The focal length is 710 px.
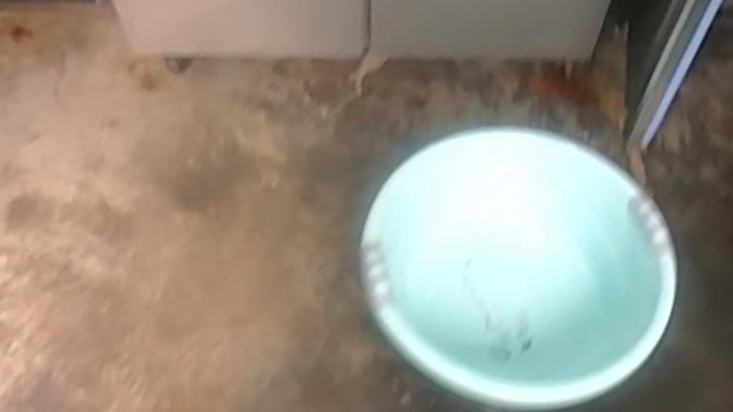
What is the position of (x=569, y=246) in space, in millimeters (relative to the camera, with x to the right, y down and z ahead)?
(449, 89, 1541)

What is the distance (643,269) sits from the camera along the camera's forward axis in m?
1.487

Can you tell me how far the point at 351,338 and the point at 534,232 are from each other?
18.45 inches

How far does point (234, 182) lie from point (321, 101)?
1.140 feet

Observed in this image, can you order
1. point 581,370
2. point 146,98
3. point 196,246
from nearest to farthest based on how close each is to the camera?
point 581,370 < point 196,246 < point 146,98

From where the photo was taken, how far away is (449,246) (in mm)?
1613

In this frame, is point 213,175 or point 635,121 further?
point 213,175

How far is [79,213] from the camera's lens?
175.2cm

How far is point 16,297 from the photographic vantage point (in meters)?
1.618

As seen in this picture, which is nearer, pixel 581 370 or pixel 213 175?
pixel 581 370

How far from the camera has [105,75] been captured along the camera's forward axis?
1.963 metres

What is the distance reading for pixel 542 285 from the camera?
1.556 m

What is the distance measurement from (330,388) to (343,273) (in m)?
0.276

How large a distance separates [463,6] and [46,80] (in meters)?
1.113

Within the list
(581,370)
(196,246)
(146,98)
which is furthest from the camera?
(146,98)

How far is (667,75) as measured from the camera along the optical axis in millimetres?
1436

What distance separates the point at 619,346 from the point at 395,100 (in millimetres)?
893

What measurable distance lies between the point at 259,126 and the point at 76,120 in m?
0.472

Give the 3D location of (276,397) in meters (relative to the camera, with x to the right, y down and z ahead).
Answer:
(-0.184, 0.393, 1.469)

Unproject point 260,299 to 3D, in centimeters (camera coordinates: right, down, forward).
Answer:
(-23.6, 21.0, 161.0)

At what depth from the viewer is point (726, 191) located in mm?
1743

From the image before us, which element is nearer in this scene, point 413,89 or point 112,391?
point 112,391

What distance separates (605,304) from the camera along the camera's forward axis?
1.500 metres
